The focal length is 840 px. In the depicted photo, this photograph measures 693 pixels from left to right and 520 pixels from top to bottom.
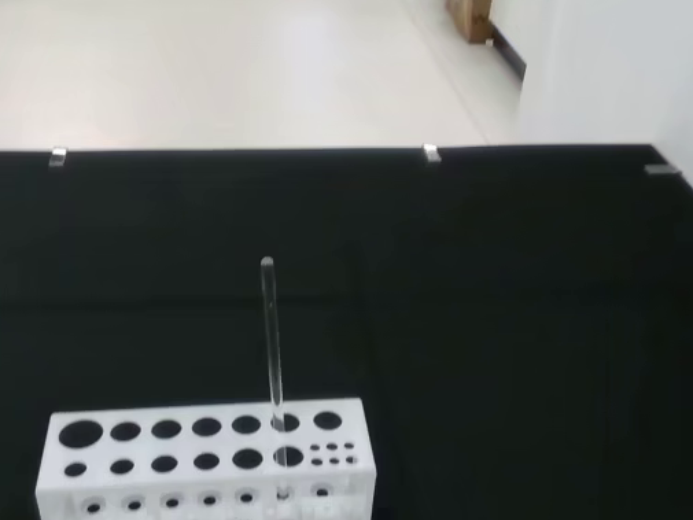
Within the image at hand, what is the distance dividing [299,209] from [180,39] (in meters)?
2.348

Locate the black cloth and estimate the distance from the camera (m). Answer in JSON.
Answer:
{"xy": [541, 350], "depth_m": 0.831}

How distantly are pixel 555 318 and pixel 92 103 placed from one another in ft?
7.032

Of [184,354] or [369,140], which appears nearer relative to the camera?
[184,354]

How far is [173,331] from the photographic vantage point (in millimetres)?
818

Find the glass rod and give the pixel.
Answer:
(275,364)

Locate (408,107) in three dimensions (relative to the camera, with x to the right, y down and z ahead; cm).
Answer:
(20.6, -51.0, 281.2)

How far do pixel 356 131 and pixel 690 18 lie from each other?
61.80 inches

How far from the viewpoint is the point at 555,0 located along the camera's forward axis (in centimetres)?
156.0

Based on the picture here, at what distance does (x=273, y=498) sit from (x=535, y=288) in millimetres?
438

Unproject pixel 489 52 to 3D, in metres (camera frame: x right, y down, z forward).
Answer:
(0.547, -0.798, 3.255)

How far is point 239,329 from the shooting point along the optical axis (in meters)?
0.826

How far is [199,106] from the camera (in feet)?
8.869

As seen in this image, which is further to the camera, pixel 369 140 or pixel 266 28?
pixel 266 28

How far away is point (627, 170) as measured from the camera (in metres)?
1.148

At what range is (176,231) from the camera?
3.160 ft

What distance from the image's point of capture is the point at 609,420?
76.0 centimetres

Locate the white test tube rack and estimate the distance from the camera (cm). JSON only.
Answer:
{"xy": [210, 498], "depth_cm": 59.8}

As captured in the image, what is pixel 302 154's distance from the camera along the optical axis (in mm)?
1133

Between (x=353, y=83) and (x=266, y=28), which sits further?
(x=266, y=28)
